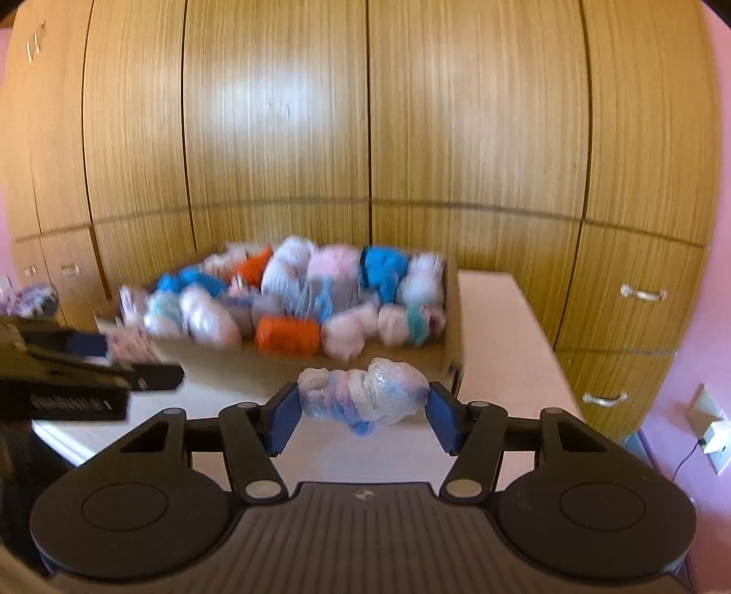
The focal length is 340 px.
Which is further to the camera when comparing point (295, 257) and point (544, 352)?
point (295, 257)

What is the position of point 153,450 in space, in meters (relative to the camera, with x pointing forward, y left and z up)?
(0.067, 0.051, -0.036)

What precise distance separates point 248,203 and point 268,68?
8.14 inches

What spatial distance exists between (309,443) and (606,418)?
0.649 meters

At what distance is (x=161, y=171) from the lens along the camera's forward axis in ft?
1.571

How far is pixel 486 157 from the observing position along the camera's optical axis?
1.252ft

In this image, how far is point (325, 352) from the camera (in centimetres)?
24.9

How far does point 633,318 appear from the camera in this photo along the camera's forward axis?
1.442 ft

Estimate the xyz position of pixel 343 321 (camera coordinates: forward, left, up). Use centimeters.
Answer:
(25.3, 1.4, -1.4)

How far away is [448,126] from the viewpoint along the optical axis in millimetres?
373

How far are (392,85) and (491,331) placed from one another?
31.5 centimetres

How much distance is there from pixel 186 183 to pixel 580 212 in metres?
0.598

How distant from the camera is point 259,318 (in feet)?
0.881

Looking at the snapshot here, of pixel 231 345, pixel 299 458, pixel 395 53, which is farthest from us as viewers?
pixel 395 53

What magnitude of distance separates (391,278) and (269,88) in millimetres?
330

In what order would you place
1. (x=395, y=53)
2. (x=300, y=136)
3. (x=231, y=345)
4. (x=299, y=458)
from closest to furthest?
(x=299, y=458), (x=231, y=345), (x=395, y=53), (x=300, y=136)

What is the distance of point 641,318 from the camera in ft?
1.436

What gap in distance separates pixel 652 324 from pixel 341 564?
65.0cm

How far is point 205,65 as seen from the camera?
0.389 meters

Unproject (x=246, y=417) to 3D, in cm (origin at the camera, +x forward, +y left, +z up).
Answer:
(8.3, 3.1, -3.0)

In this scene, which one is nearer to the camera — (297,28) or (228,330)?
(228,330)

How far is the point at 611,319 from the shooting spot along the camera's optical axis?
1.463 feet
